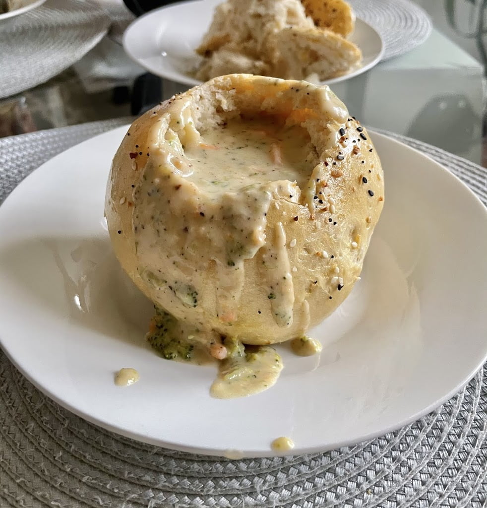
### From the camera, how far is the broccoli floret located at [168, 337]?
357 mm

